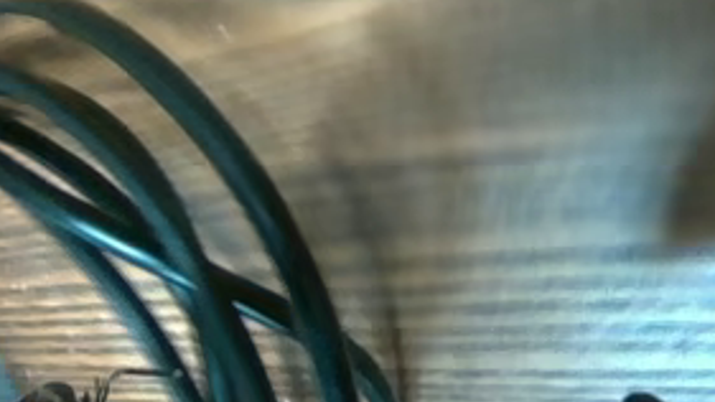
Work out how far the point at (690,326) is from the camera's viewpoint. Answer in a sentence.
I'd say 11.4 centimetres.
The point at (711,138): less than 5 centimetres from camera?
no
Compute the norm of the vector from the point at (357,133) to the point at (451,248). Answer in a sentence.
The distance is about 2.2 centimetres.
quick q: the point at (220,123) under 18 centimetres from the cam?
yes
